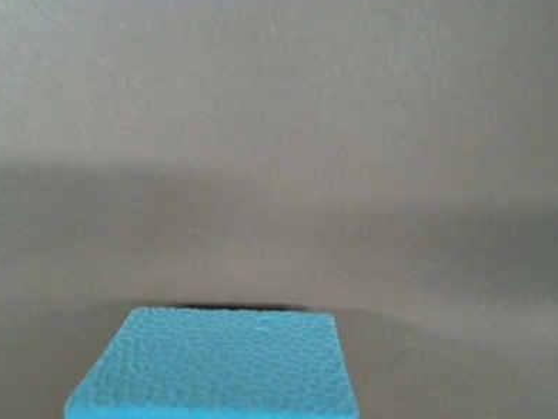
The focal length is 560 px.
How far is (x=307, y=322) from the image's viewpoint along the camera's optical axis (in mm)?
150

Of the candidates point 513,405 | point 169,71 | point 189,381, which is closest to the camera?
point 189,381

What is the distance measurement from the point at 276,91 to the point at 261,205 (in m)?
0.03

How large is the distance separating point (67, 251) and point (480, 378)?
0.459 ft

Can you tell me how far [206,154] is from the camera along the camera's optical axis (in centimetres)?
16.6

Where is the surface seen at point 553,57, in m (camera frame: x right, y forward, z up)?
(0.080, 0.166, 0.044)

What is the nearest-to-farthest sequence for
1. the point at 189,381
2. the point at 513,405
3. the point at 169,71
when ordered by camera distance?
the point at 189,381
the point at 169,71
the point at 513,405

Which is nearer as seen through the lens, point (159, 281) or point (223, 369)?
point (223, 369)

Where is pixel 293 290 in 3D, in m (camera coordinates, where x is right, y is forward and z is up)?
(0.004, 0.175, -0.026)

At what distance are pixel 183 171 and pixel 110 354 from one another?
61 millimetres

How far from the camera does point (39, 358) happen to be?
175 millimetres

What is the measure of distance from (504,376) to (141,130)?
141 millimetres

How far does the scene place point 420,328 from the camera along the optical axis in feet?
0.58

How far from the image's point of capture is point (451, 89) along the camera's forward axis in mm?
166

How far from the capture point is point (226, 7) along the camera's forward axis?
16.0cm

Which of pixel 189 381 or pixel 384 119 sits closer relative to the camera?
pixel 189 381

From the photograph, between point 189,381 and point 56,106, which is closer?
point 189,381

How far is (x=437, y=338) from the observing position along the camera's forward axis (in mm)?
179

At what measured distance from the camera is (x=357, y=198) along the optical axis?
17.0cm

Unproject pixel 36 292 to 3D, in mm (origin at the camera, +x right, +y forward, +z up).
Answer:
(-77, 171, -26)

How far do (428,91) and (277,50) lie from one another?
0.05m

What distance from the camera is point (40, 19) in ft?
0.52

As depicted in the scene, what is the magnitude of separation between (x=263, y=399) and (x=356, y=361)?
0.08 metres
